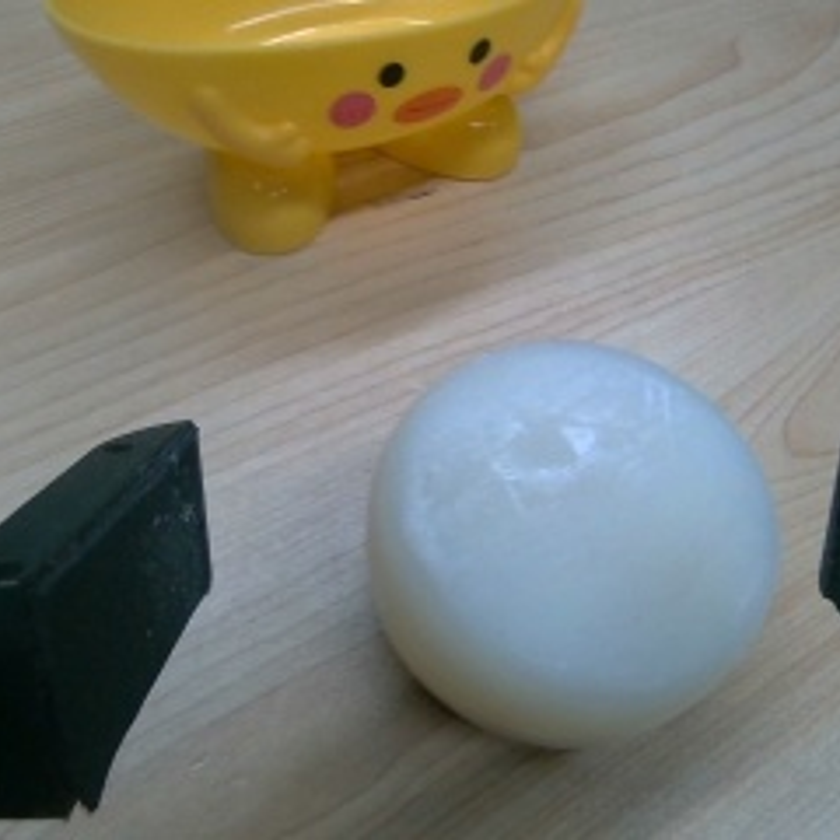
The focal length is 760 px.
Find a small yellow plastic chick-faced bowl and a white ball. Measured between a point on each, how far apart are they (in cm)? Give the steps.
Small yellow plastic chick-faced bowl: at (288, 82), depth ≈ 14.6 cm
White ball: at (579, 551), depth ≈ 10.9 cm
Gap across the image ≈ 9.7 cm
Depth gap = 14.6 − 10.9 = 3.7 cm
Distance = √(gap across the image² + depth gap²) = √(9.7² + 3.7²) = 10.4 cm
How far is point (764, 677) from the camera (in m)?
0.140
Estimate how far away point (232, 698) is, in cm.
13.1
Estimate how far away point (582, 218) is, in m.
0.205
